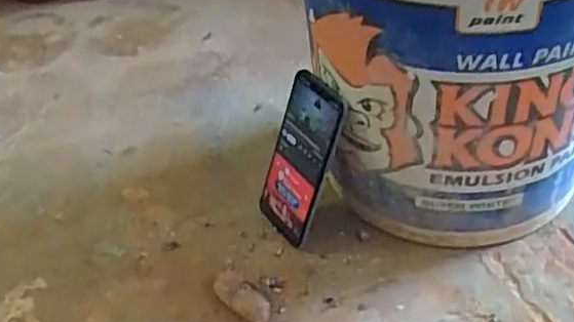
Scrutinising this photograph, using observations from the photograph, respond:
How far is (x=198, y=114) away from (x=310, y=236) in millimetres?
241

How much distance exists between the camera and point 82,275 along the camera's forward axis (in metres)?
0.662

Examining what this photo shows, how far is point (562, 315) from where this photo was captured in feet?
1.950

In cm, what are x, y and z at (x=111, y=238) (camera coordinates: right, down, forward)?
(-17.9, 7.9, 69.6)

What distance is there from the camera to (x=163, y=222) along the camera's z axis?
2.331ft

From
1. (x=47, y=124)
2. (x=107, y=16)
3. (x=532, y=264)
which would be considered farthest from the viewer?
(x=107, y=16)

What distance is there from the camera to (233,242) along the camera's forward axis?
2.216 feet

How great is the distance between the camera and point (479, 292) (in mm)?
618

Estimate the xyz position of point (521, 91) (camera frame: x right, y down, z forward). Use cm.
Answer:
(17.7, -5.2, 51.8)

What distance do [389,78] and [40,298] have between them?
1.284 feet

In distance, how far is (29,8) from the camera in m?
1.036

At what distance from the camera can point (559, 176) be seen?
0.610 meters

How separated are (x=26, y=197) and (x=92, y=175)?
0.076m

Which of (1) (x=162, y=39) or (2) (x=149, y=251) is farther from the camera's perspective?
(1) (x=162, y=39)

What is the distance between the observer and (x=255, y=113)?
0.825 metres

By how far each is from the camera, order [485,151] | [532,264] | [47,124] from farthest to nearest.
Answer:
[47,124] → [532,264] → [485,151]

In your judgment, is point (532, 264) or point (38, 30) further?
point (38, 30)

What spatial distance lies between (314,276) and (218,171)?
185 millimetres

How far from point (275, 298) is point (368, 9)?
271 millimetres

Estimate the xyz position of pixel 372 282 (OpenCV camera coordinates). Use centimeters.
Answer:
(7.9, 11.3, 63.4)

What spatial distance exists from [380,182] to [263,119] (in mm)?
231

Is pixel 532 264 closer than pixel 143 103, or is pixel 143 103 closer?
pixel 532 264

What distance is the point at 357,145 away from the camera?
24.31 inches
